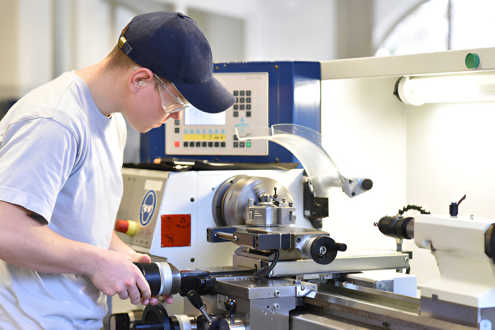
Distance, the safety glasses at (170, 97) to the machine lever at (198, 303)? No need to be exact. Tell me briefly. Just about 0.4 m.
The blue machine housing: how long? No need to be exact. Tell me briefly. About 0.6 m, I think.
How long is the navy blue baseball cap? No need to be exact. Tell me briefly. Estimated 0.3 m.
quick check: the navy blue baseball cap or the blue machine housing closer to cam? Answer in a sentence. The navy blue baseball cap is closer.
